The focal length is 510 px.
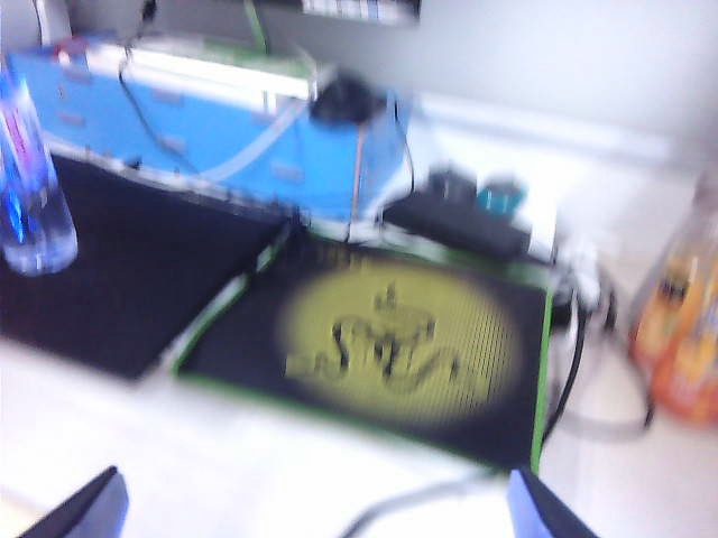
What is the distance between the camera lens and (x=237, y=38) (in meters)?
0.71

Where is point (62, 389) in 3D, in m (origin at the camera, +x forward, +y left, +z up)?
(0.454, 0.268, -0.108)

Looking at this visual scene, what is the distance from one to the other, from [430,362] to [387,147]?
315mm

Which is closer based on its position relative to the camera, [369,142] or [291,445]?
[291,445]

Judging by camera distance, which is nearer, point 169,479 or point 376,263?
point 169,479

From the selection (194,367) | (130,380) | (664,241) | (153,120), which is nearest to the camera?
(130,380)

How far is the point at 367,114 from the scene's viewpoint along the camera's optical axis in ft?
1.82

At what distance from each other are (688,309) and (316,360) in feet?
1.09

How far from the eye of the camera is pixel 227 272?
0.47 metres

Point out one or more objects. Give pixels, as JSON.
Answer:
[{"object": "blurred mineral water bottle", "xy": [30, 197]}]

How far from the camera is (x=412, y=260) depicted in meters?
0.55

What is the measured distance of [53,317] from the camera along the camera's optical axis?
0.40 m

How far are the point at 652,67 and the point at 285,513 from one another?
0.61 metres

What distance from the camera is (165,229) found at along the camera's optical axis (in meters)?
0.51

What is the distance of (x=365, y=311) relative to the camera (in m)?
0.47

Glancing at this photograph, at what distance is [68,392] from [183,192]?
9.35 inches

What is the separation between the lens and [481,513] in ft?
1.27

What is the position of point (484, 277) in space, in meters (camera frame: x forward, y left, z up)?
(0.524, -0.122, -0.010)
